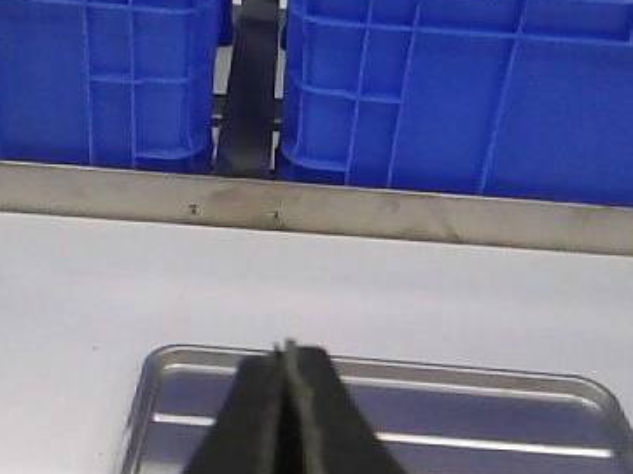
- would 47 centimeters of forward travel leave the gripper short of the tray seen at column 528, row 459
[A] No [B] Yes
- A
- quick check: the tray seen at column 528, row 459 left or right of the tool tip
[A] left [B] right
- B
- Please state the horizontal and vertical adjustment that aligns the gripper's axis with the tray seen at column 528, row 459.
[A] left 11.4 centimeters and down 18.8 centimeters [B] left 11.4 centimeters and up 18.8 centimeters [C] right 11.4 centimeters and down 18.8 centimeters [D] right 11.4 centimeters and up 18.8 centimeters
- C
